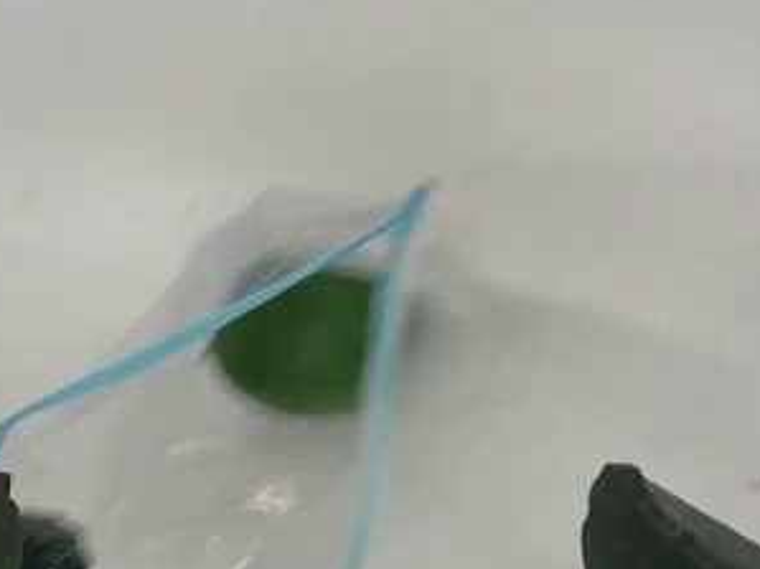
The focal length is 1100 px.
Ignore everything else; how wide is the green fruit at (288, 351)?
I'd say 63 mm.

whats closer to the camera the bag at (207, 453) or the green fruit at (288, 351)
the green fruit

